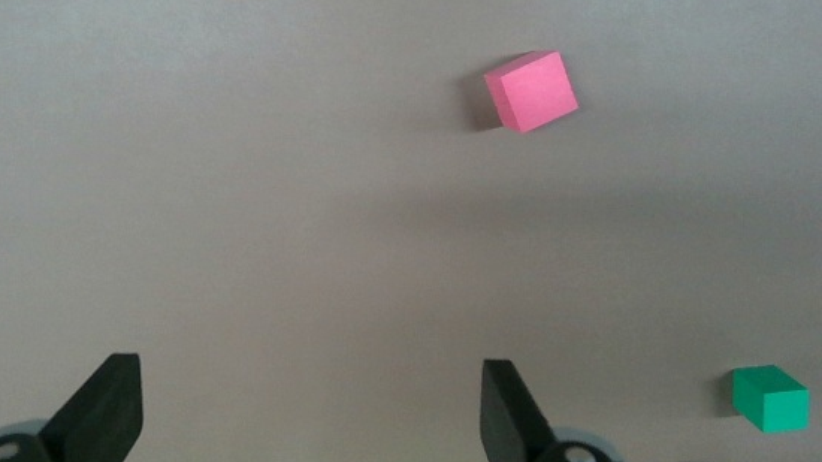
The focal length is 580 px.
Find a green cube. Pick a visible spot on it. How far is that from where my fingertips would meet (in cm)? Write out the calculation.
Where the fingertips would meet: pixel (312, 391), depth ≈ 16.4 cm
Green cube: pixel (770, 396), depth ≈ 63.1 cm
Forward = object depth - fingertip depth = 63.1 - 16.4 = 46.7 cm
Right of the fingertips ≈ 47.4 cm
Down from the fingertips ≈ 18.5 cm
Total distance = √(forward² + right² + down²) = √(46.7² + 47.4² + 18.5²) = 69.1 cm
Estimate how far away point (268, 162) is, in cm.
61.4
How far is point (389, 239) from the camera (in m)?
0.635
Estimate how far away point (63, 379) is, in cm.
66.1
